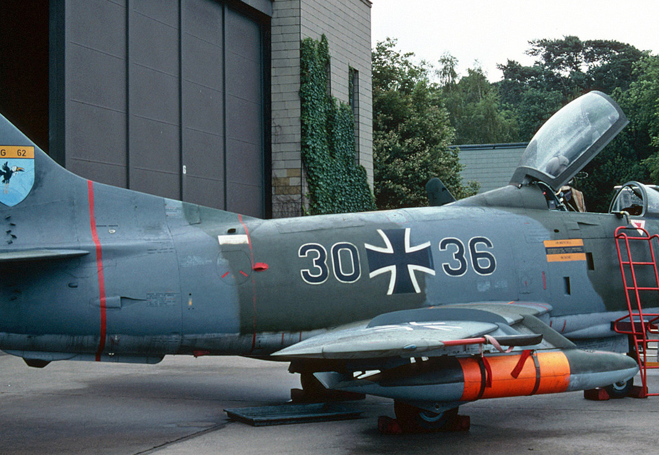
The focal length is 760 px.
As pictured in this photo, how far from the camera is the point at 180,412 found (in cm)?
970

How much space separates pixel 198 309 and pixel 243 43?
19.1 m

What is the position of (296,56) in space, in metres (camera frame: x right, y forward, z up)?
(-1.19, 26.98, 6.06)

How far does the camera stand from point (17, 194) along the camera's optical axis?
832cm

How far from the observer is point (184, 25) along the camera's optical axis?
22.7 m

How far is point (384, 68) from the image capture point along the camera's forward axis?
4317 cm

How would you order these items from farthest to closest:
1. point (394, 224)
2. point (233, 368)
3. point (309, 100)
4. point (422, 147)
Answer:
point (422, 147) → point (309, 100) → point (233, 368) → point (394, 224)

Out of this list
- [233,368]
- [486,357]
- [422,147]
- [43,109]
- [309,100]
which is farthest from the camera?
[422,147]

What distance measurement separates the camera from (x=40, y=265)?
8.02m

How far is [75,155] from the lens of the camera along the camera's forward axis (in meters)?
18.5

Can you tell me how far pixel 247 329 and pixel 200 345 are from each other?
56 cm

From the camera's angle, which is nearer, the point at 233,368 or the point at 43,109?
the point at 233,368

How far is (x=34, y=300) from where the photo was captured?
7971 millimetres

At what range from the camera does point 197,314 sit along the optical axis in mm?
8415

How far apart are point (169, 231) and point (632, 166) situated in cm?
6707

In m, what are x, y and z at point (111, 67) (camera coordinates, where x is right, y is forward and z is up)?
(-5.70, 19.84, 4.18)

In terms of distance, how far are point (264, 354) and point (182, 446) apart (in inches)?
57.4

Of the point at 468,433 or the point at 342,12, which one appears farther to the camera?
the point at 342,12

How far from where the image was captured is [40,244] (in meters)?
8.24

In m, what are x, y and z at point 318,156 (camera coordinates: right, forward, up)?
(-0.40, 27.56, 2.56)

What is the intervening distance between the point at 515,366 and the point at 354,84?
25.4 meters

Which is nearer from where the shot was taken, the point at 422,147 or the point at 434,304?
the point at 434,304

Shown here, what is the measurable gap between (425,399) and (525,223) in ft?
11.2
